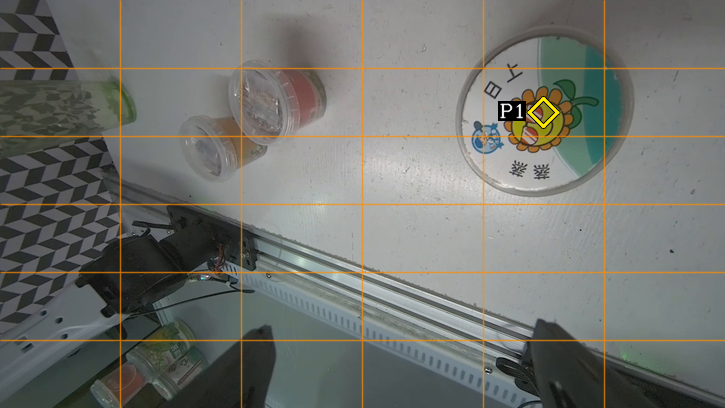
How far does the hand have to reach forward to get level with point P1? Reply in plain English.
Close to 0.078m.
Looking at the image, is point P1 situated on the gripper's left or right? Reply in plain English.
Right for point P1.
